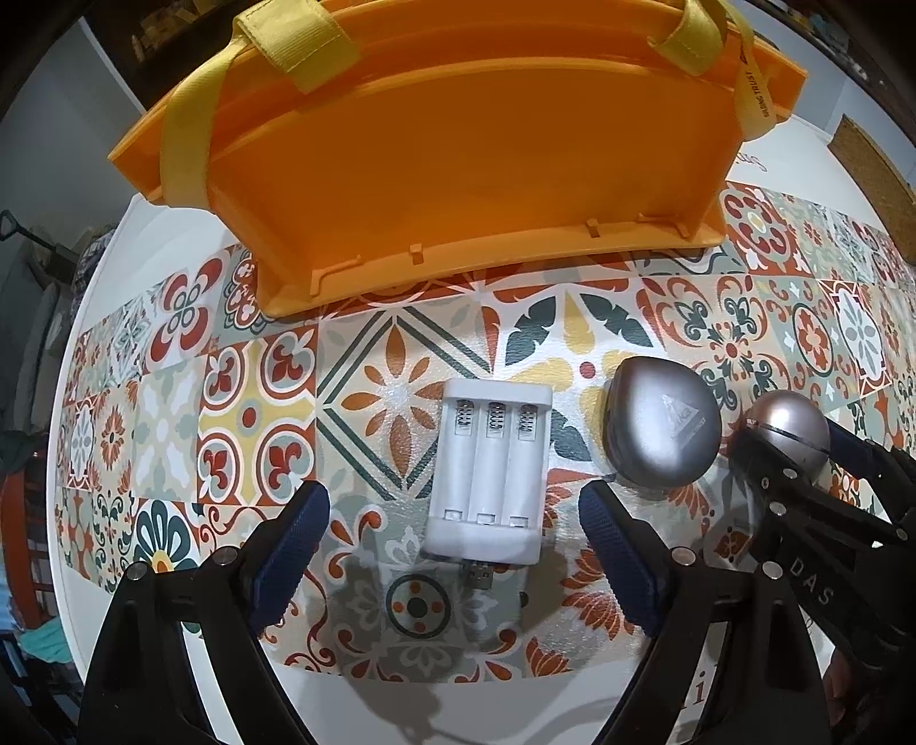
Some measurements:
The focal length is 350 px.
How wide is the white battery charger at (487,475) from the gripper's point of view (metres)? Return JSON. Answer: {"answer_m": 0.047}
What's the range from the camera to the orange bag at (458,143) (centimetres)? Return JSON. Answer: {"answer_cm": 10.8}
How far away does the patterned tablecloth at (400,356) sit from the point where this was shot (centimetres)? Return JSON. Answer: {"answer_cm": 17.5}
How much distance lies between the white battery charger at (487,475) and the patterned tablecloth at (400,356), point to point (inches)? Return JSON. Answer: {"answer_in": 2.9}
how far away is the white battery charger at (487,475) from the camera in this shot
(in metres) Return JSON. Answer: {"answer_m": 0.145}
